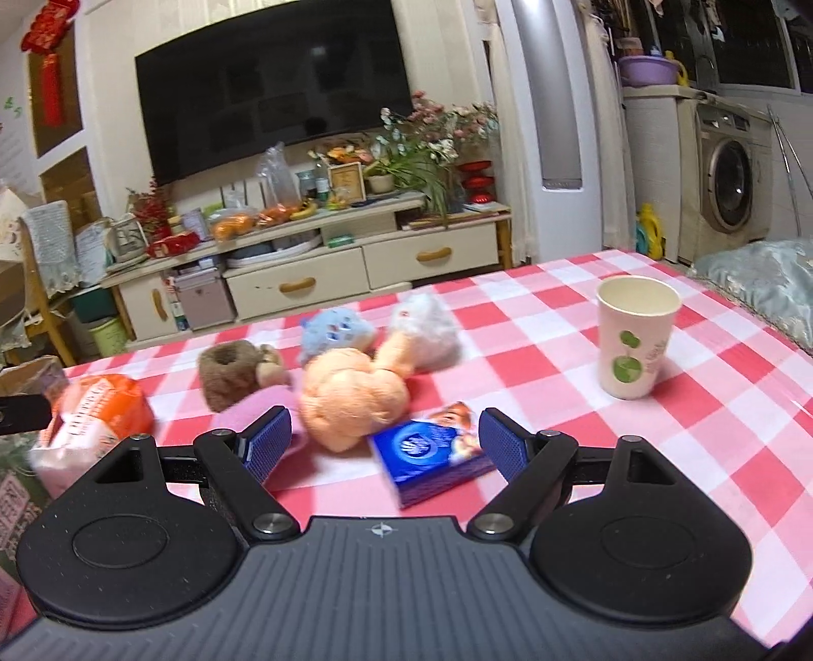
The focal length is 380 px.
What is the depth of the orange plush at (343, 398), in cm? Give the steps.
Actual span ≈ 7.5 cm
Endpoints: (299, 410), (404, 383)
Span in the image = √((404 - 299)² + (410 - 383)²) = 108 px
Distance from the camera = focal length · actual span / span in the image = 380 · 7.5 / 108 = 26.4 cm
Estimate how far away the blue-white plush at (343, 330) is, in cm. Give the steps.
Actual span ≈ 6.0 cm
Endpoints: (302, 340), (371, 324)
Span in the image = √((371 - 302)² + (340 - 324)²) = 71 px
Distance from the camera = focal length · actual span / span in the image = 380 · 6.0 / 71 = 32.1 cm
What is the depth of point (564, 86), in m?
1.054
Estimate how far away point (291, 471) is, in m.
0.254
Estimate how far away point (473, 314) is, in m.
0.434
